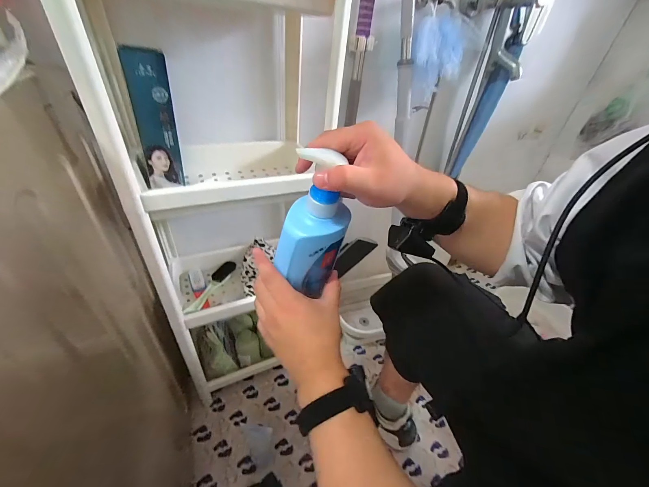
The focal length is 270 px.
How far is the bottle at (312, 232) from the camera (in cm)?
31.8
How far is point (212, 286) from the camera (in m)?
0.718
